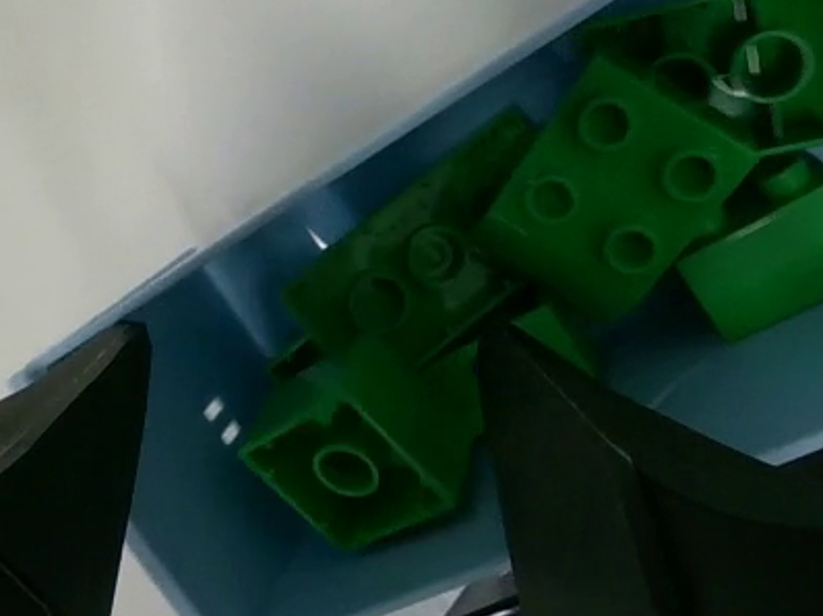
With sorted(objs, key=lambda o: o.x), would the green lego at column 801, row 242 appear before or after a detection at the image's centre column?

after

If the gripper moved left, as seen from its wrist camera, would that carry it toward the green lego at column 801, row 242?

no

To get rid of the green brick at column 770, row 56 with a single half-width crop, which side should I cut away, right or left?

right

